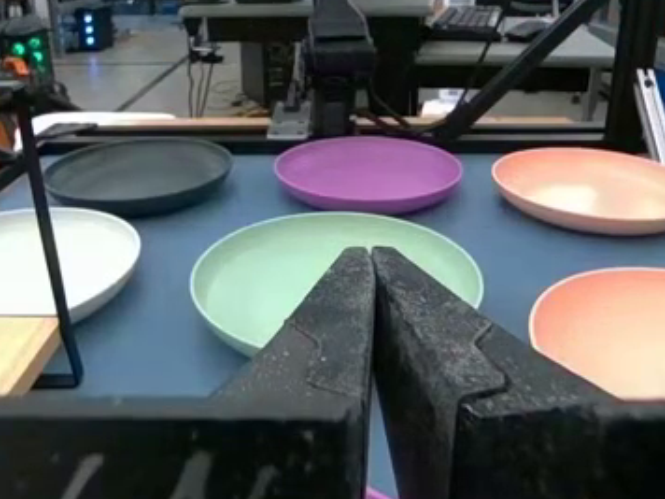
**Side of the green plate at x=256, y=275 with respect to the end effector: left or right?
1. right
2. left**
2

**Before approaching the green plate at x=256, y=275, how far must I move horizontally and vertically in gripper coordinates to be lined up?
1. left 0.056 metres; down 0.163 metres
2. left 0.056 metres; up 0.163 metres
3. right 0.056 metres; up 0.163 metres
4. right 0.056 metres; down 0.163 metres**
1

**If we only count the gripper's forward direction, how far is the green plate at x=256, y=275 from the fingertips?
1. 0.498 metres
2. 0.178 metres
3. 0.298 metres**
3

